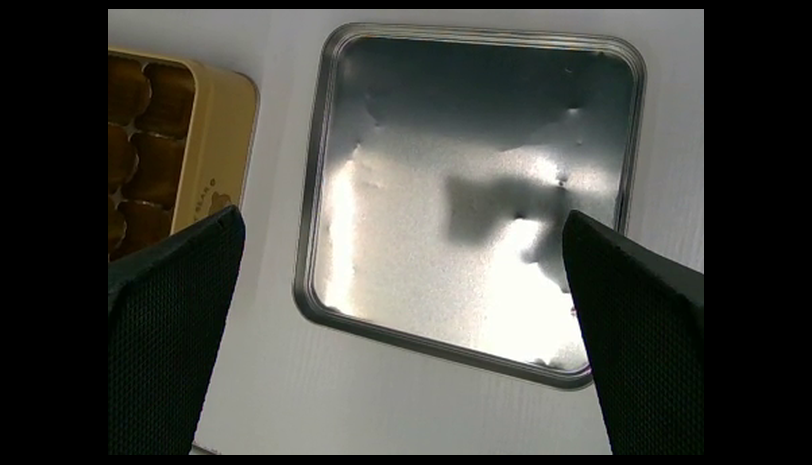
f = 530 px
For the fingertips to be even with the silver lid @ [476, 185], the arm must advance 10.0 centimetres.
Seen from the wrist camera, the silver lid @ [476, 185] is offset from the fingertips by 4.0 centimetres right.
